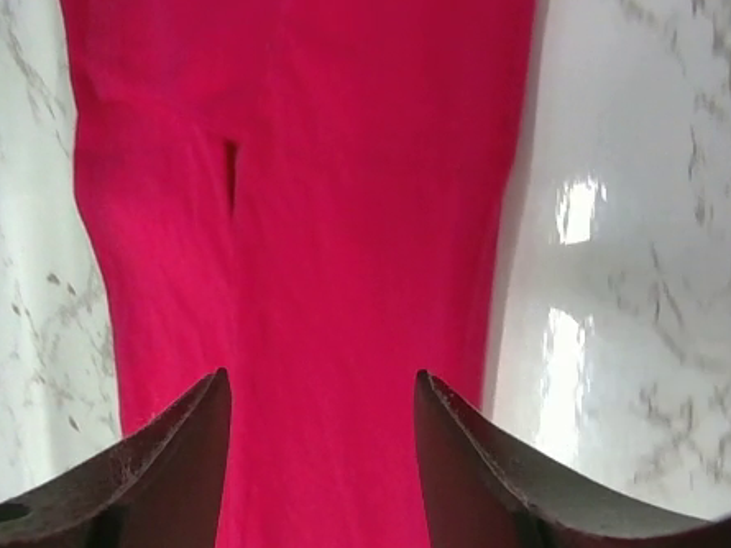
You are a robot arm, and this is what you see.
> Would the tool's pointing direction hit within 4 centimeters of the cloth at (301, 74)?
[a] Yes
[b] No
a
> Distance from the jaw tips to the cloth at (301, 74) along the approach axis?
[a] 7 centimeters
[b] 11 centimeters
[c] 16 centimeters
b
